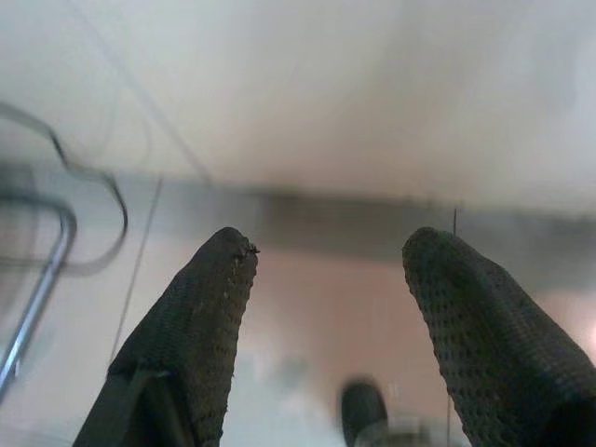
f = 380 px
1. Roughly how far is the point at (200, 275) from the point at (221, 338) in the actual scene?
1.3 centimetres
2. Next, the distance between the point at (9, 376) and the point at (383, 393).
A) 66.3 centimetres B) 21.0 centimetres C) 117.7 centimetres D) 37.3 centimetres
A)
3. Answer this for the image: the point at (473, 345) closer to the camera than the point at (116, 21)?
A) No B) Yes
B)
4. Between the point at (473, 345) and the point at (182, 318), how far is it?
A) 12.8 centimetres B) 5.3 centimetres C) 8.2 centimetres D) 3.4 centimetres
B)
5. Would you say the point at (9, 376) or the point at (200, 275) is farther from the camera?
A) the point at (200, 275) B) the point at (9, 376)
B)
